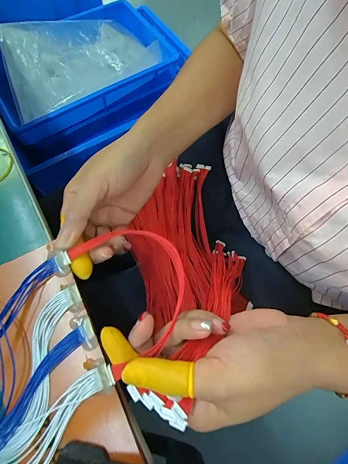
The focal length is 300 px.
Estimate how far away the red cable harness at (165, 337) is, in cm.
25.1
